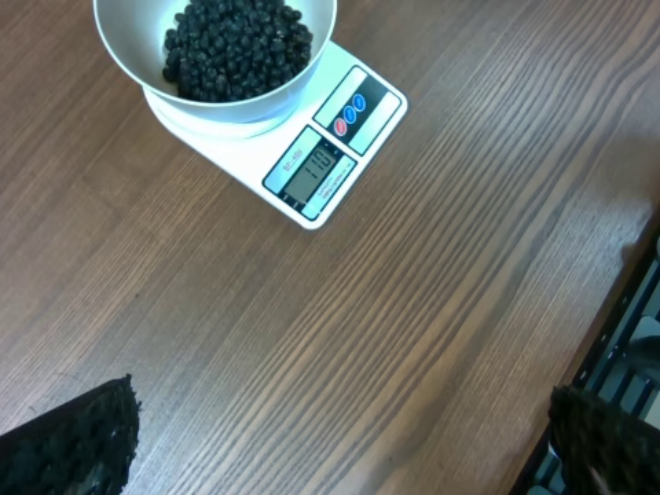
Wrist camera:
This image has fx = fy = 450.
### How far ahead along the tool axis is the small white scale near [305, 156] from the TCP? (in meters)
0.307 m.

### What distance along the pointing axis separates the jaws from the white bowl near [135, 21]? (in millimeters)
308 mm.

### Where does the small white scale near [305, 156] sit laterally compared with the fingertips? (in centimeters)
4.2 cm left.

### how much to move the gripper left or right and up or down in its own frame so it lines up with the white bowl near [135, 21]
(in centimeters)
16.8 cm left; 8.0 cm up.

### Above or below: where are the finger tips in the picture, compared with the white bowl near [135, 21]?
Below.

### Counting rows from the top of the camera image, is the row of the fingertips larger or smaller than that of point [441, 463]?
Smaller.

